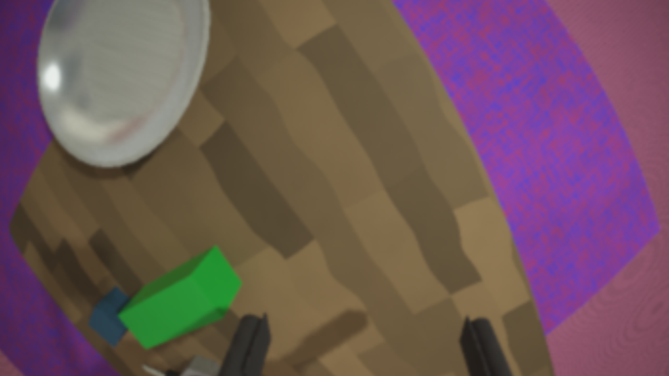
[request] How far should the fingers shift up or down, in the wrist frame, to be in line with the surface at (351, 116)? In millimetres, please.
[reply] up by 83 mm
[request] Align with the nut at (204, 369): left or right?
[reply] left
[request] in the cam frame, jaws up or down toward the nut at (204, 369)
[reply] down
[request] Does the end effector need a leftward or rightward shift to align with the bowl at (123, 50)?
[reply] left
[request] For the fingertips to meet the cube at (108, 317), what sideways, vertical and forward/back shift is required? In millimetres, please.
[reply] left by 187 mm, down by 38 mm and forward by 32 mm
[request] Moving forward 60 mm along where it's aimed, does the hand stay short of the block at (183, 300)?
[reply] nope
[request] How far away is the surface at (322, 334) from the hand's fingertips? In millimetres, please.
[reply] 92 mm
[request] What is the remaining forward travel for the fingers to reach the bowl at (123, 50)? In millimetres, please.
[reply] 66 mm
